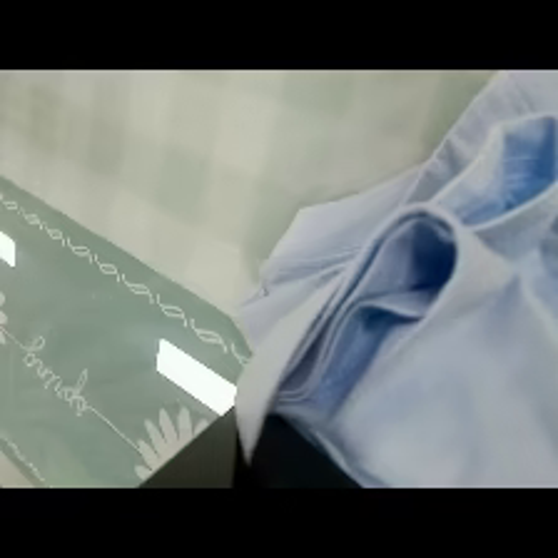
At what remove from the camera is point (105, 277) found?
44.7 centimetres

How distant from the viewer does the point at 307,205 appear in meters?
0.307

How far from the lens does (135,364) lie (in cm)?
44.0

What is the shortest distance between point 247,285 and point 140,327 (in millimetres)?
117

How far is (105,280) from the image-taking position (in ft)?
1.469

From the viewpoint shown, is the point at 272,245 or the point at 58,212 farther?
the point at 58,212

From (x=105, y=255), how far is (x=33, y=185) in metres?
0.116

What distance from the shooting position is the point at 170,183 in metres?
0.374

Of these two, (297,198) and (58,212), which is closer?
(297,198)

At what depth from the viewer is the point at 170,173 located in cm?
37.2

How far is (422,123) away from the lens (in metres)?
0.261

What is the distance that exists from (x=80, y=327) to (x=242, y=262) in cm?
20.0

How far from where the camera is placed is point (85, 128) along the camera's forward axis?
42.7cm

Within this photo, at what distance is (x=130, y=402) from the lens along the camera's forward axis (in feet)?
1.482

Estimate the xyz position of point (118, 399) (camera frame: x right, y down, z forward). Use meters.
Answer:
(-0.100, 0.073, 0.463)

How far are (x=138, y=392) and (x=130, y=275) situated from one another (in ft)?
0.302

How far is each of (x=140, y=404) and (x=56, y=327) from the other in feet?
0.414

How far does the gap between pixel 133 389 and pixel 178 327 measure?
0.264 ft

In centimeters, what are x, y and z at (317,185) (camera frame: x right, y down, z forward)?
(4.0, -6.5, 30.0)

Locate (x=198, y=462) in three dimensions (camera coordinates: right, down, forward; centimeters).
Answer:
(-1.1, 3.9, 14.5)
